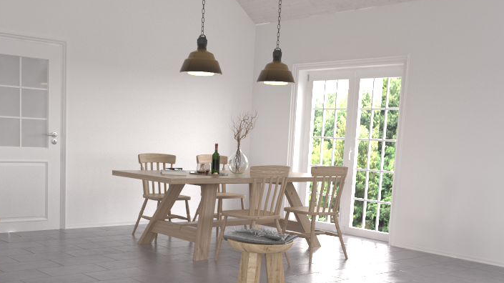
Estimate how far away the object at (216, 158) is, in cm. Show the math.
Edges: (216, 143), (215, 174)
Actual size: about 30.5 cm
Apparent size = sqrt((216 - 215)^2 + (174 - 143)^2) = 31 px
Focal length: about 630 px
Depth = focal length * actual size / apparent size = 630 * 30.5 / 31 = 619.8 cm
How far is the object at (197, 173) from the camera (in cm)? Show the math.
Edges: (188, 173), (228, 173)
Actual size: about 39.6 cm
Apparent size = 228 - 188 = 40 px
Depth = focal length * actual size / apparent size = 630 * 39.6 / 40 = 623.7 cm
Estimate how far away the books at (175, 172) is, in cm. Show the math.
Edges: (160, 171), (186, 171)
Actual size: about 24.4 cm
Apparent size = 186 - 160 = 26 px
Depth = focal length * actual size / apparent size = 630 * 24.4 / 26 = 591.2 cm
